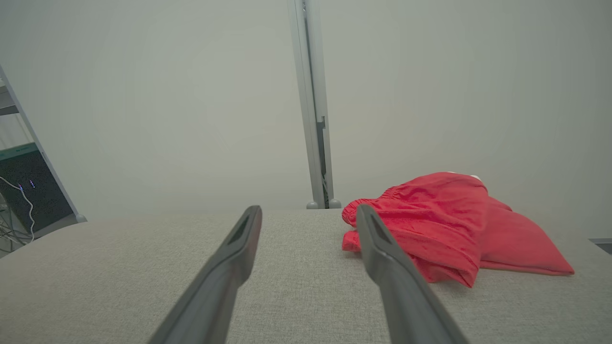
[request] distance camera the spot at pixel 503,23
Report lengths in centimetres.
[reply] about 52.7cm
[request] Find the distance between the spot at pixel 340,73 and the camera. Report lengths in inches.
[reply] about 24.8in
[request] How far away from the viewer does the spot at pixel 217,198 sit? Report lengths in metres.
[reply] about 0.796m
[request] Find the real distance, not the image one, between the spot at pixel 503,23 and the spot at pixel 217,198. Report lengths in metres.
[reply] about 0.916m
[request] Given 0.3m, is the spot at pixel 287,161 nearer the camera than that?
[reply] no
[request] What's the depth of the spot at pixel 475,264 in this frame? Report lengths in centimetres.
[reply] about 23.2cm
